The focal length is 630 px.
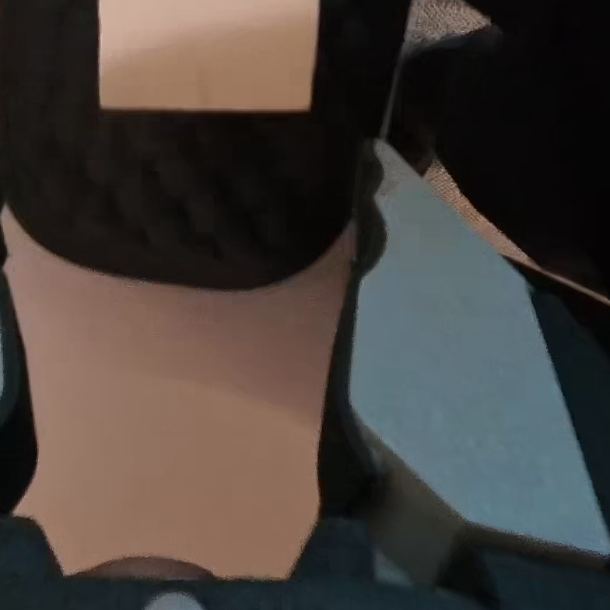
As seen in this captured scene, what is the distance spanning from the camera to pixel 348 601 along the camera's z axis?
0.06 metres

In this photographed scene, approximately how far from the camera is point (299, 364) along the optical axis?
0.811ft

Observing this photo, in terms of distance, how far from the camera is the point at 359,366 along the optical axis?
0.272ft

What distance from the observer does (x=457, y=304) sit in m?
0.09

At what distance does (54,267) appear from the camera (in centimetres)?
21.4
